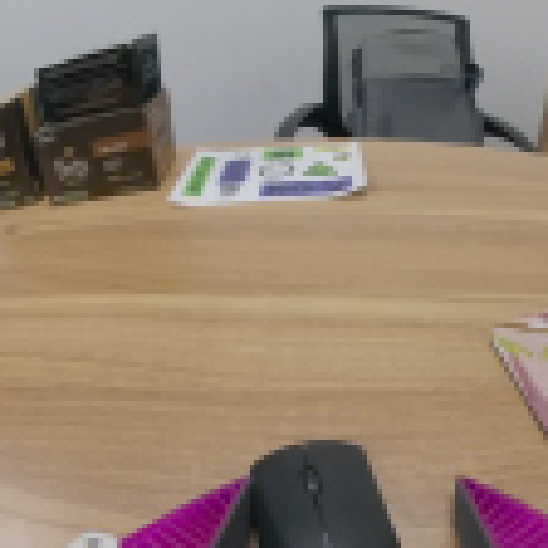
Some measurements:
From the camera, how far is the surface at [393, 51]?
0.974 m.
i need the depth for the surface at [237, 159]
0.502 m.
Camera distance of the surface at [379, 271]?
0.314 m.
